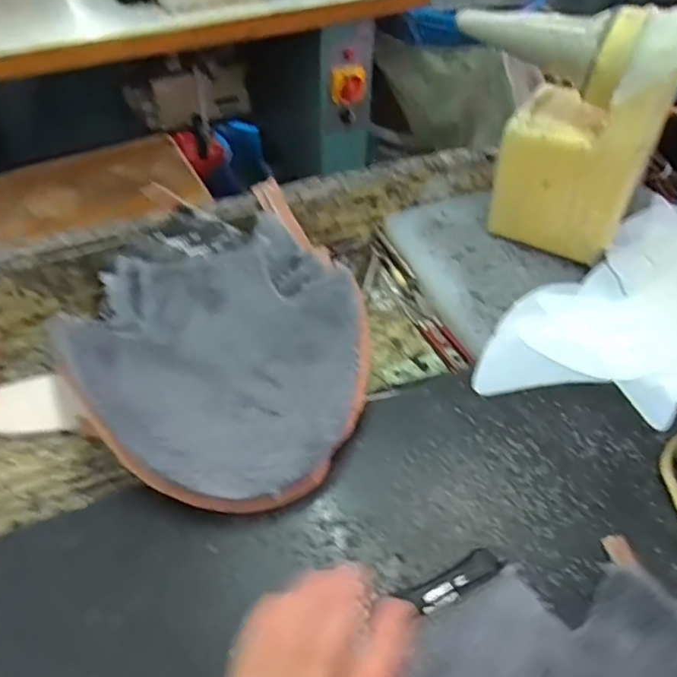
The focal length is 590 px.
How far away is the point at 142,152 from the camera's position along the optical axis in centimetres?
112.6

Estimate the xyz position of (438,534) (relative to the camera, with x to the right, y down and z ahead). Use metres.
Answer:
(0.067, 0.132, 0.393)

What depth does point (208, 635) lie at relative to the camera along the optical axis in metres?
0.347

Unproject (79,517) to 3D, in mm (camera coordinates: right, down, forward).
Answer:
(-172, 119, 390)

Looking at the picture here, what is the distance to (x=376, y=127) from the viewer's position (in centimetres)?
149.4

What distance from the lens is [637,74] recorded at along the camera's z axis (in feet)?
1.475

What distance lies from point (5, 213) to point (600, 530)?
1016 millimetres

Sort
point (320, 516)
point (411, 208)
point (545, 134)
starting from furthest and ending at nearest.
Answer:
point (411, 208), point (545, 134), point (320, 516)

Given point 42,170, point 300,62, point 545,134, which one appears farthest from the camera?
point 300,62

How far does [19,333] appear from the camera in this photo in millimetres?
536

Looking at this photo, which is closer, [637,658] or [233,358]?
[637,658]

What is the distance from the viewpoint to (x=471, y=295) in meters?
0.538

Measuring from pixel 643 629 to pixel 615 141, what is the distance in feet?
1.184

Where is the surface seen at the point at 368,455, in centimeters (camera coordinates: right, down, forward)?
(2.2, 8.6, 43.0)

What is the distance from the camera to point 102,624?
1.124ft

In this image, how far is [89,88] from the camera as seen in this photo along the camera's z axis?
1.568 meters

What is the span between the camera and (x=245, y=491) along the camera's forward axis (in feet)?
1.256

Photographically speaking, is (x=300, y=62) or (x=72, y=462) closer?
(x=72, y=462)

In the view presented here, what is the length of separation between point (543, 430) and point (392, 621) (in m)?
0.218

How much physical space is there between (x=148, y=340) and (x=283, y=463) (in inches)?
5.87

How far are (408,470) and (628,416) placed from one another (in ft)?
0.593

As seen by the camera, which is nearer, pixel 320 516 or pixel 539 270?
pixel 320 516

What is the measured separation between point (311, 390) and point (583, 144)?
31.0 cm
